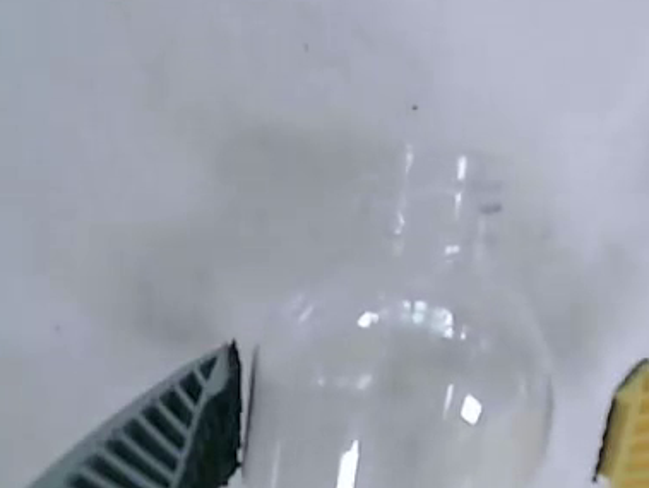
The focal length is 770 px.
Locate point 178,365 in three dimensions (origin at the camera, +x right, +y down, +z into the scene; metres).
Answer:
(-0.025, 0.021, 0.133)

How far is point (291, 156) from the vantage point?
12.9cm

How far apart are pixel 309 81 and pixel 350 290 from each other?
0.116 ft

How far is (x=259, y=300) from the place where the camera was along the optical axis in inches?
5.19

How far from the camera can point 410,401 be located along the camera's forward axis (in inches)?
5.05

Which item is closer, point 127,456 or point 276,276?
point 127,456

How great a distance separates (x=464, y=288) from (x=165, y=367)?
53mm

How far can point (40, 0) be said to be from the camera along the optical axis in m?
0.12

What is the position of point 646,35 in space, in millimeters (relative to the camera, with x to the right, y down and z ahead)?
(52, -34, 129)

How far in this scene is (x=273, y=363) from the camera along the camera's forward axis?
0.13m

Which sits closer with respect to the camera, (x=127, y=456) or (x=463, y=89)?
(x=127, y=456)

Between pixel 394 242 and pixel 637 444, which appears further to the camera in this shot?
pixel 394 242

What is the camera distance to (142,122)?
0.13 meters

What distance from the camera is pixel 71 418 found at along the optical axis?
0.437 ft

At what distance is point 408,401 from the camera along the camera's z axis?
12.8 cm

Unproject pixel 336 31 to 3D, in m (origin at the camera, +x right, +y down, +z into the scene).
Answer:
(0.002, -0.035, 0.126)

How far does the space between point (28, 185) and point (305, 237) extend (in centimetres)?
4.7

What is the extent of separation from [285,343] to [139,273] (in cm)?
2.8

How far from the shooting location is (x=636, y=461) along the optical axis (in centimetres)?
10.2

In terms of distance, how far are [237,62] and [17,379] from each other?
66mm
